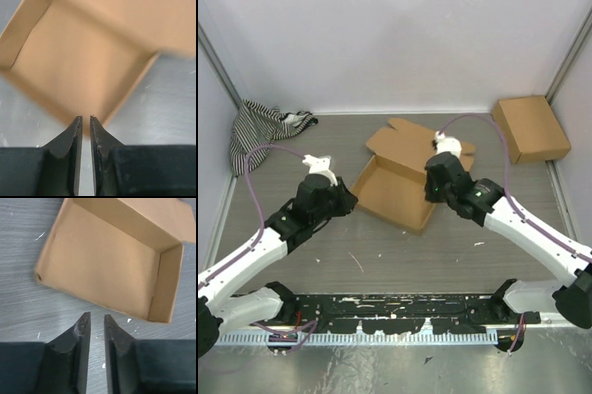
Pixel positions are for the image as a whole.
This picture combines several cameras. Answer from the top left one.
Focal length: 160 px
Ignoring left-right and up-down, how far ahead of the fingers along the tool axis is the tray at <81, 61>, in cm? 20.2
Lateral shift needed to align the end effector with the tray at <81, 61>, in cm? 1.0 to the left
